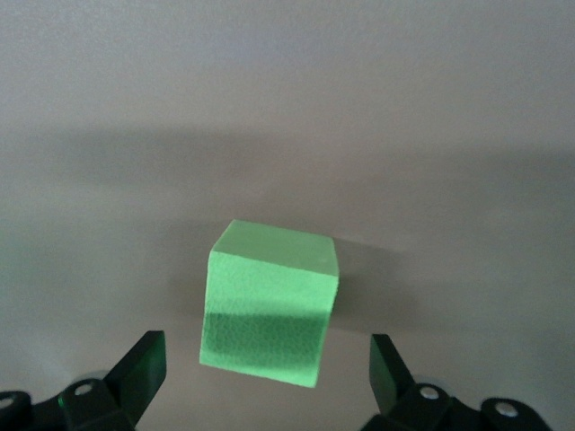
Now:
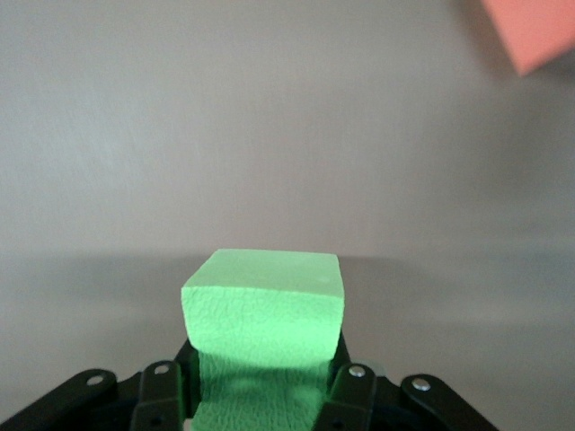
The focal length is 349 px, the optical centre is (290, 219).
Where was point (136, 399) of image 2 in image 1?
on the gripper
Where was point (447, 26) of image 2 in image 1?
out of view
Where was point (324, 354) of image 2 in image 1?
moved
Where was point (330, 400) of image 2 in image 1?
on the gripper
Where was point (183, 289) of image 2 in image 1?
moved
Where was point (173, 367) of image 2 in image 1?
on the gripper
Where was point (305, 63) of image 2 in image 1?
out of view
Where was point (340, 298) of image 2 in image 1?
moved
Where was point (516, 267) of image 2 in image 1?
out of view
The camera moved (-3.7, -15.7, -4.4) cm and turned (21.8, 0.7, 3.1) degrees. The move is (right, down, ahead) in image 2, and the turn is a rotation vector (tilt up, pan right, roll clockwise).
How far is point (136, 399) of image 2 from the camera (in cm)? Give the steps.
Same point in image 1: it moves with the camera, so can't triangulate
Depth by eye ≈ 10.6 cm
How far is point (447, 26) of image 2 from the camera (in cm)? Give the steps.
Same point in image 1: out of view, so can't triangulate
Depth by eye ≈ 21.3 cm
